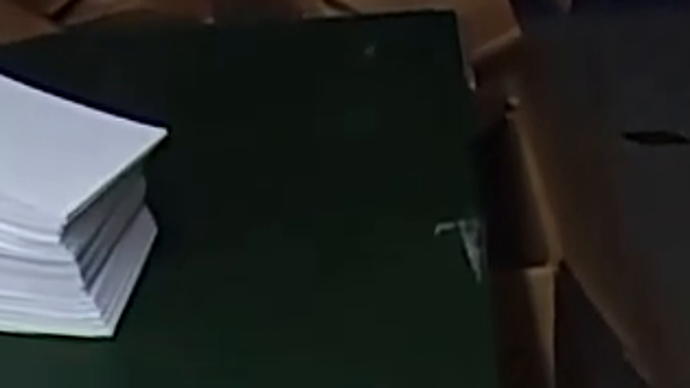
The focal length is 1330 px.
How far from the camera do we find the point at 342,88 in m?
0.764

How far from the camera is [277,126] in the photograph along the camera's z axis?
0.771 m

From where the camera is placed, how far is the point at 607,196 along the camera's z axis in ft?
5.997

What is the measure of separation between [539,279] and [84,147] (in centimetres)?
46.1

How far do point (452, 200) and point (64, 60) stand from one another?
0.847ft

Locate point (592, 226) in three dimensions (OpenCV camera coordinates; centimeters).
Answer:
(34.2, 4.6, 185.4)

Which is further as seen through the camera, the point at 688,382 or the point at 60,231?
the point at 688,382

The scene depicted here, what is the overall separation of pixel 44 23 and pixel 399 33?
47.5 centimetres

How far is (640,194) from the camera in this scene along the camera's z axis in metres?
1.840

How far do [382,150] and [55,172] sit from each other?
1.001 feet

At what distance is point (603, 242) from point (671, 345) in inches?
7.90

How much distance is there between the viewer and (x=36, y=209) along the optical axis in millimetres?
519

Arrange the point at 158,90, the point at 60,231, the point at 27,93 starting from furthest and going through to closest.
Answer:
the point at 158,90, the point at 27,93, the point at 60,231

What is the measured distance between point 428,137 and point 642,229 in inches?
42.66

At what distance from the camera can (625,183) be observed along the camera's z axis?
1828 millimetres

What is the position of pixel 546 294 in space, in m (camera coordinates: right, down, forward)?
(0.142, 0.071, 0.941)

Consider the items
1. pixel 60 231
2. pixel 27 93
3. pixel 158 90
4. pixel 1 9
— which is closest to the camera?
pixel 60 231

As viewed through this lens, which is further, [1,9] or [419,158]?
[1,9]

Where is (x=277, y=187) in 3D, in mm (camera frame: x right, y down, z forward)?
(-40, -4, 791)

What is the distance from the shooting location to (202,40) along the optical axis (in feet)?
2.486

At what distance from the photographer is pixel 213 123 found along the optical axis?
768mm

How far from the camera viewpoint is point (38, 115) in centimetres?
56.6

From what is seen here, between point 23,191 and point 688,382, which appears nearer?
point 23,191
